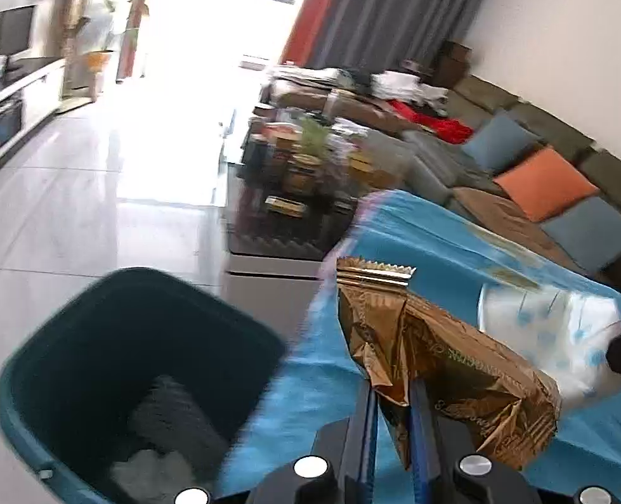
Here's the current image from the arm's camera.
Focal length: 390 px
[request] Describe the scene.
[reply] A gripper holds a crumpled brown-gold wrapper over a blue cloth, beside a dark teal bin. Behind it is a living room with a cluttered dark table, a sofa with cushions and clothes on it, and a shiny tiled floor. Bright light comes in from the far end of the room.
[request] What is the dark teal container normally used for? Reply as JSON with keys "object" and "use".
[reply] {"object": "trash bin", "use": "holding rubbish"}
[request] How far does the camera sit from the crumpled gold foil wrapper seen at [436, 366] (millimetres)?
[reply] 114 millimetres
[request] Are the camera and the spot at [154, 395] separated by more than 200 millimetres?
[reply] Yes
[request] Tell me the distance from the viewpoint to the coffee table seen at [275, 236]. (in millimetres)
[reply] 947 millimetres
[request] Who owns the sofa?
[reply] Can't tell from the photo.
